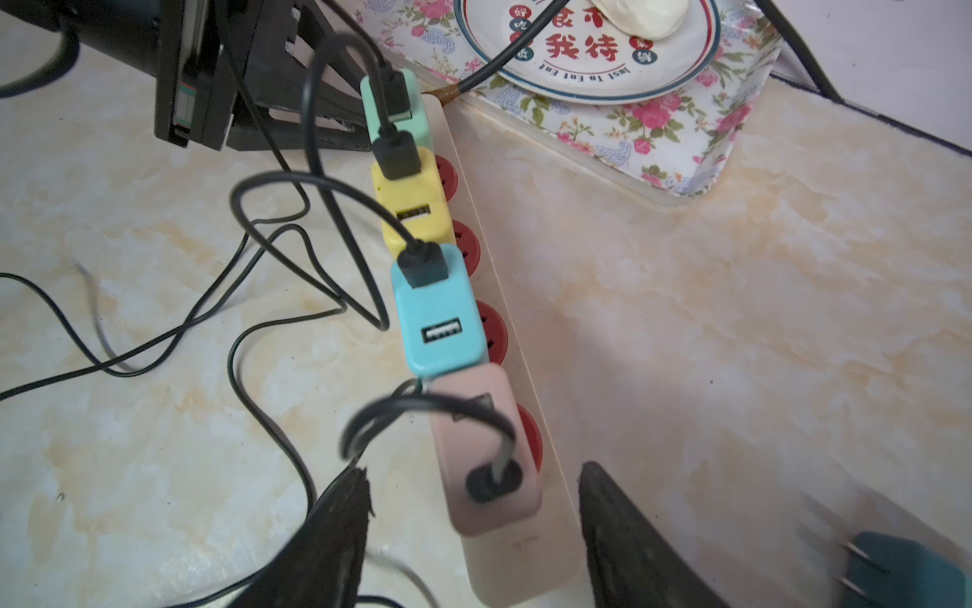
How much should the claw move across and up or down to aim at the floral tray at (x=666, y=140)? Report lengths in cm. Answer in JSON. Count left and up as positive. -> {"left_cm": -13, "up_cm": 7}
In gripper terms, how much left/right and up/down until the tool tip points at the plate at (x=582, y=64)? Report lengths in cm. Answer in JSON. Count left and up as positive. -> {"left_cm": -8, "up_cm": 12}
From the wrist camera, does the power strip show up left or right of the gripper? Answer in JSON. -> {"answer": "right"}
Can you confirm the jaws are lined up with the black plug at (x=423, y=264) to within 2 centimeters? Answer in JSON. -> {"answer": false}
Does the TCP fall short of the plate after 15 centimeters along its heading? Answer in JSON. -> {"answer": true}
